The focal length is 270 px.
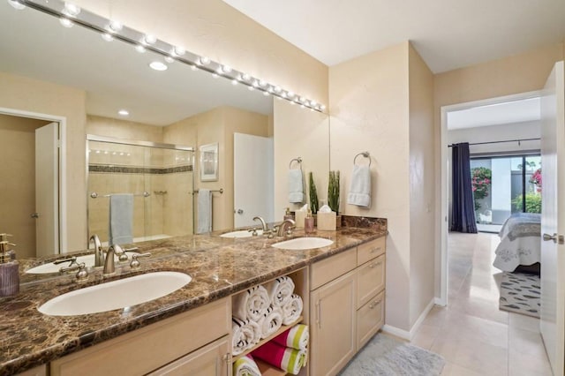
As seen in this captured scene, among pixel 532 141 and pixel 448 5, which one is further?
pixel 532 141

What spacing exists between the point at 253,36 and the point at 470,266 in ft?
14.5

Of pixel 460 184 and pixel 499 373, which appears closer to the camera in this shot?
pixel 499 373

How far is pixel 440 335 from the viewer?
227 cm

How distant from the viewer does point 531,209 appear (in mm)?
6160

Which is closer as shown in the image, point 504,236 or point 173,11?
point 173,11

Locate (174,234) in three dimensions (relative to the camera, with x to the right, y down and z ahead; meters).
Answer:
(-0.62, 0.27, 1.57)

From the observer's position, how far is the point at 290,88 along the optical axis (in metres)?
2.32

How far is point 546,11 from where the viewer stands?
1.86 m

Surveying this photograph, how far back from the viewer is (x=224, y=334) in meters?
1.06

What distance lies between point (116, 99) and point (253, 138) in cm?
93

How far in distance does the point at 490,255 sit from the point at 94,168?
19.3ft

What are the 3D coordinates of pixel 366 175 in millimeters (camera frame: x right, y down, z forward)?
(727, -110, 2346)

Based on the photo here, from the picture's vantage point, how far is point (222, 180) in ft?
6.08

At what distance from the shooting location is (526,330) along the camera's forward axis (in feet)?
7.63

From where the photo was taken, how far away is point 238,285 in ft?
3.56

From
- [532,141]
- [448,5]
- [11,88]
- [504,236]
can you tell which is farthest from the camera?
[532,141]

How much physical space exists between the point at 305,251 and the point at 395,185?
113cm

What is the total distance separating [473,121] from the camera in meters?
5.94

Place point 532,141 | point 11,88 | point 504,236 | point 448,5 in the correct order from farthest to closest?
point 532,141
point 504,236
point 448,5
point 11,88

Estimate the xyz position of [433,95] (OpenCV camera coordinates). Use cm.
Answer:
(159, -98, 288)

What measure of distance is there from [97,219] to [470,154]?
309 inches

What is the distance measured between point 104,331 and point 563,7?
3.05 meters
